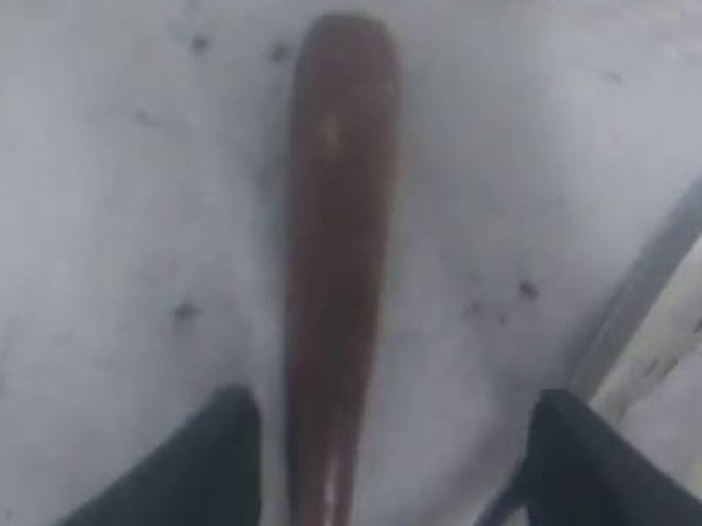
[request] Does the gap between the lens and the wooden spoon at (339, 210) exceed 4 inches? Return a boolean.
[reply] True
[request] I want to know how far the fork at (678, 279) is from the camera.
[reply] 5.1 inches.
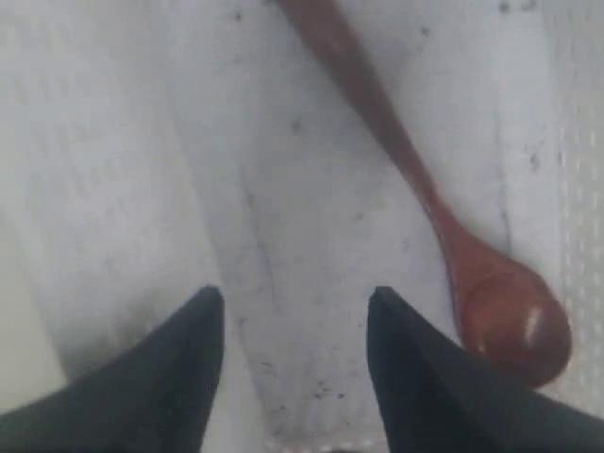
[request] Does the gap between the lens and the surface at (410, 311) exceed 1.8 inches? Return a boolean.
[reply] True
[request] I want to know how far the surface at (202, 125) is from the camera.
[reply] 6.7 inches.
